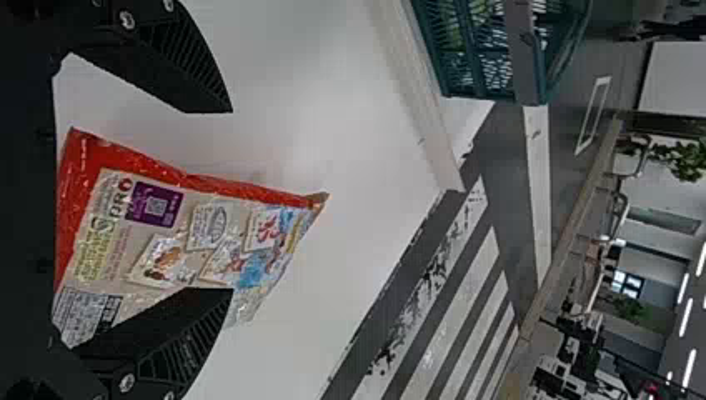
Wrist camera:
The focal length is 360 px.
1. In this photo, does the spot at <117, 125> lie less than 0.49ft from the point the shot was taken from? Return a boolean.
False
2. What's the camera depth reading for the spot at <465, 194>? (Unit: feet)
8.7ft, roughly.
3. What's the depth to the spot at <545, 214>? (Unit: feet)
Close to 15.9ft.
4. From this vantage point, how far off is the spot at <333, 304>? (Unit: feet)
The depth is 1.7ft.
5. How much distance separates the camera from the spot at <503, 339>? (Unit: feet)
Approximately 16.2ft.
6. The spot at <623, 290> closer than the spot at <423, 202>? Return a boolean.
False
